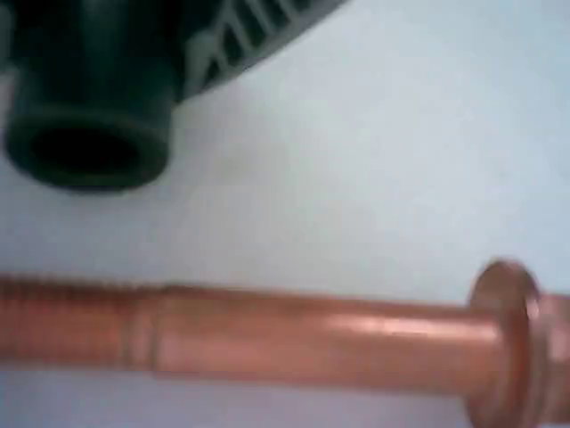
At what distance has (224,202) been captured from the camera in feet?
0.439

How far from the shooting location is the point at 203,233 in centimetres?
13.8

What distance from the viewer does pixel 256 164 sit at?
0.128 m

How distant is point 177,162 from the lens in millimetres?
129

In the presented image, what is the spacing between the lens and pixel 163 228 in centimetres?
13.8

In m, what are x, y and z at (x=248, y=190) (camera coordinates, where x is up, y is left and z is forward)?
(0.006, 0.010, 0.132)

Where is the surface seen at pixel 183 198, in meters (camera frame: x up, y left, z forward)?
(0.003, 0.032, 0.133)

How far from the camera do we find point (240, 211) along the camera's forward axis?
5.30 inches

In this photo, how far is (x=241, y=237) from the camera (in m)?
0.138

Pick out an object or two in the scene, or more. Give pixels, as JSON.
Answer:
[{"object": "bolt", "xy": [268, 334]}, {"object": "black sleeve", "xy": [88, 107]}]

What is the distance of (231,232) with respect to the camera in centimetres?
13.8
